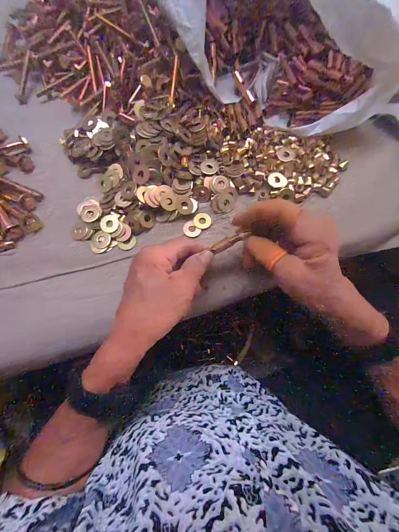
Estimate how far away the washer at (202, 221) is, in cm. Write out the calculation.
Edges: (193, 221), (211, 221)
Physical size ≈ 2.2 cm
Size in the image = 211 − 193 = 18 px
Focal length ≈ 240 px
Distance = focal length × physical size / size in the image = 240 × 2.2 / 18 = 29.3 cm
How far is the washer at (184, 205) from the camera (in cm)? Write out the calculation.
Edges: (184, 195), (184, 215)
Physical size ≈ 2.3 cm
Size in the image = 215 − 195 = 20 px
Distance = focal length × physical size / size in the image = 240 × 2.3 / 20 = 27.6 cm
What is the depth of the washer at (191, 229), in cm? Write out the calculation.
Edges: (185, 223), (197, 237)
Physical size ≈ 2.2 cm
Size in the image = √((197 − 185)² + (237 − 223)²) = 18 px
Distance = focal length × physical size / size in the image = 240 × 2.2 / 18 = 29.3 cm
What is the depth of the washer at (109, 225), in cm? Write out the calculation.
Edges: (99, 224), (119, 224)
Physical size ≈ 2.3 cm
Size in the image = 119 − 99 = 20 px
Distance = focal length × physical size / size in the image = 240 × 2.3 / 20 = 27.6 cm
